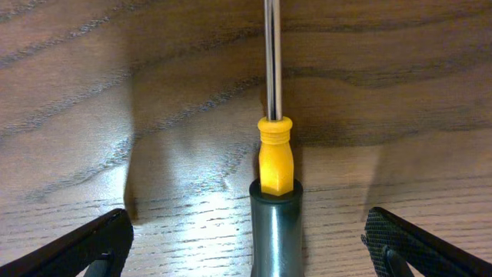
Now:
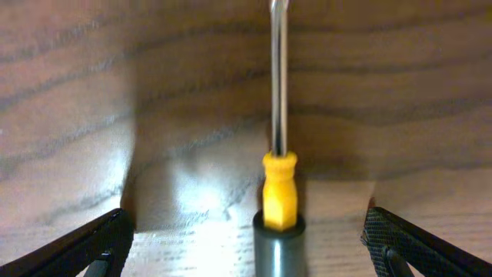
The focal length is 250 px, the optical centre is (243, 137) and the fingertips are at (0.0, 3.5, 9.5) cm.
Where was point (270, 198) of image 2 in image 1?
[267, 165]
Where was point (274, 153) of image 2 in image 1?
[268, 118]
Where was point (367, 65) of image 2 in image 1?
[364, 22]
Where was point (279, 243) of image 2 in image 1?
[276, 209]
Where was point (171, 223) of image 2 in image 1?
[167, 196]
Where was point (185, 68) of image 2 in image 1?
[173, 31]
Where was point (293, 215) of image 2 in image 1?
[289, 181]
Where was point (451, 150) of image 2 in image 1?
[449, 111]
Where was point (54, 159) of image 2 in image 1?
[42, 133]
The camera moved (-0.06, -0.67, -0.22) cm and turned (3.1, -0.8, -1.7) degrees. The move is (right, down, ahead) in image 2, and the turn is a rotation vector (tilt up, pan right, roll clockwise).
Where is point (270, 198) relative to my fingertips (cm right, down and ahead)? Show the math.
Match in image 1: (267, 165)
Lens distortion: small
With the camera's turn undone = (267, 165) rotated by (-3.1, 0.8, 1.7) degrees = (270, 180)
Parallax in y = 180 - 198 = -18 px
Pixels from centre = 180 - 137 = 43 px
Depth = (focal length * move down - pixels from centre * move ahead) / parallax = (250 * (-0.67) - 43 * (-0.22)) / (-18) = (-167.5 - (-9.46)) / (-18) = -158.04 / (-18) = 8.8 cm
Right of the camera = (x - centre x) * depth / focal length = (270 - 243) * 8.8 / 250 = 1.0 cm
Down from the camera = (y - centre y) * depth / focal length = (198 - 137) * 8.8 / 250 = 2.1 cm
From the fingertips = (right, down, depth) - fingertips = (1.0, 2.1, 8.8) - (0.0, 3.5, 9.5) = (1.0, -1.4, -0.7) cm
Between the fingers? maybe
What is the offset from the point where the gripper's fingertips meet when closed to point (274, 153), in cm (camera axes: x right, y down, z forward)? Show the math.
Match in image 1: (268, 118)
Lens distortion: small
With the camera's turn undone = (268, 118) rotated by (-3.1, 0.8, 1.7) degrees = (272, 132)
Parallax in y = 132 - 153 = -21 px
Pixels from centre = 132 - 137 = -5 px
Depth = (focal length * move down - pixels from centre * move ahead) / parallax = (250 * (-0.67) - (-5) * (-0.22)) / (-21) = (-167.5 - 1.1) / (-21) = -168.6 / (-21) = 8.0 cm
Right of the camera = (x - centre x) * depth / focal length = (274 - 243) * 8.0 / 250 = 1.0 cm
Down from the camera = (y - centre y) * depth / focal length = (153 - 137) * 8.0 / 250 = 0.5 cm
From the fingertips = (right, down, depth) - fingertips = (1.0, 0.5, 8.0) - (0.0, 3.5, 9.5) = (1.0, -3.0, -1.5) cm
Between the fingers? no
